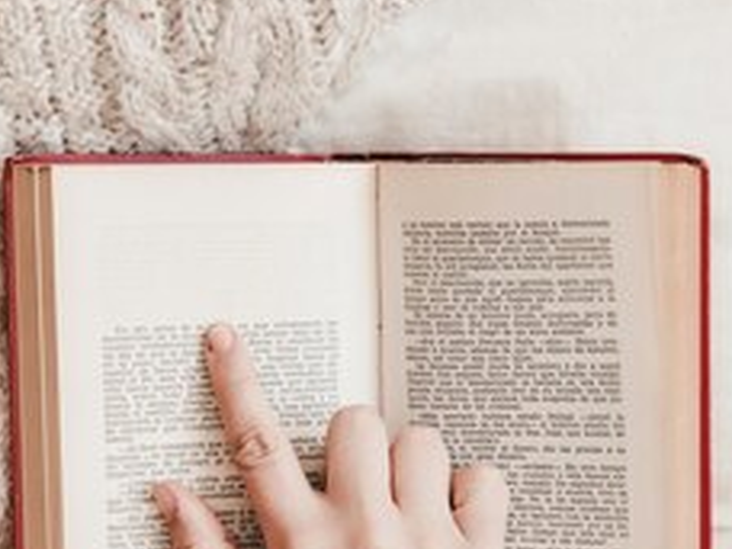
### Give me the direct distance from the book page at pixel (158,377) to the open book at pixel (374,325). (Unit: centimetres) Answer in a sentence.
From the book page at pixel (158,377) to the open book at pixel (374,325) it is 8.0 centimeters.

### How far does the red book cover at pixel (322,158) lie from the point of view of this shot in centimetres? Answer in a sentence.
In this image, the depth of the red book cover at pixel (322,158) is roughly 98.3 centimeters.

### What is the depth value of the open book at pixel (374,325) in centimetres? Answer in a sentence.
The distance from the camera to the open book at pixel (374,325) is 98.9 centimeters.

